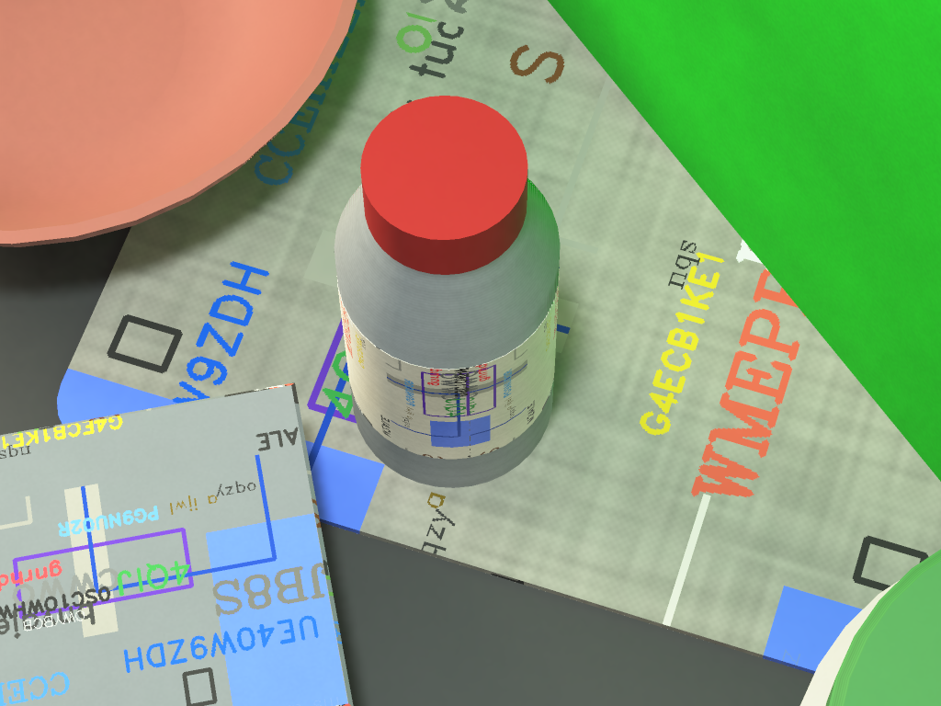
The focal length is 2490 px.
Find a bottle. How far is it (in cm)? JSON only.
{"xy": [448, 294], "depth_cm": 45.4}
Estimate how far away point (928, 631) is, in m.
0.368
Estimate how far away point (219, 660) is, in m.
0.471
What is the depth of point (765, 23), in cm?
47.9
